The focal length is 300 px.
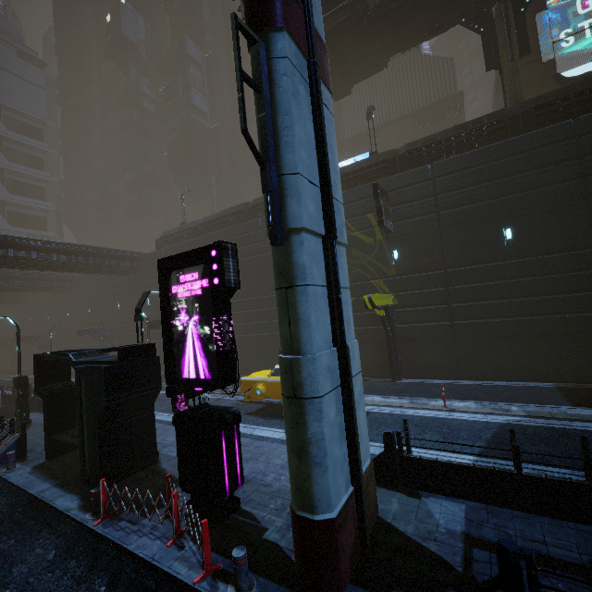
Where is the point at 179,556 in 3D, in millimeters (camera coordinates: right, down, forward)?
(-2188, 4907, 5578)

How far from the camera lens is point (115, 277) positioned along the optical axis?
3306cm

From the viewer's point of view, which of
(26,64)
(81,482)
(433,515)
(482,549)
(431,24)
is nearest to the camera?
(482,549)

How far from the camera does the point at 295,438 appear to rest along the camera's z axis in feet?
15.3

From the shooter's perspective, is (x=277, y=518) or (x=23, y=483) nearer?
(x=277, y=518)

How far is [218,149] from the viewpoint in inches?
1813

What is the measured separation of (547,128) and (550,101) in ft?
5.23

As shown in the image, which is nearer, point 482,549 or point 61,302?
point 482,549

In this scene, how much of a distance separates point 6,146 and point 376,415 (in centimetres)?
7731

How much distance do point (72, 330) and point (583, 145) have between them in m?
50.4

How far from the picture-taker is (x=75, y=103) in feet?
211

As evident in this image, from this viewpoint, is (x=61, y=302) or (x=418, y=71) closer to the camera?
(x=418, y=71)

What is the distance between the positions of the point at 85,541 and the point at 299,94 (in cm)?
1025

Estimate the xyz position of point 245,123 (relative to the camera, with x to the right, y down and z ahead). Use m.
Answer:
(-0.73, -2.51, 4.31)

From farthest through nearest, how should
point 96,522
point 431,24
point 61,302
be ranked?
1. point 61,302
2. point 431,24
3. point 96,522

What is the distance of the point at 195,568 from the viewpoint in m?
5.27

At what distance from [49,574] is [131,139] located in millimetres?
60846

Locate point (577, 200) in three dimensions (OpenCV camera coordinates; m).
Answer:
(12.82, -4.36, 13.47)

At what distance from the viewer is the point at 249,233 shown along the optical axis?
2319 cm

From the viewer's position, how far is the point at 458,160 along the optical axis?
15.7m

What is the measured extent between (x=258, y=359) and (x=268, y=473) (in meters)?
14.8

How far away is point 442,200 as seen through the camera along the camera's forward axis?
1612 centimetres

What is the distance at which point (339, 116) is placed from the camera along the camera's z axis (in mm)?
35531
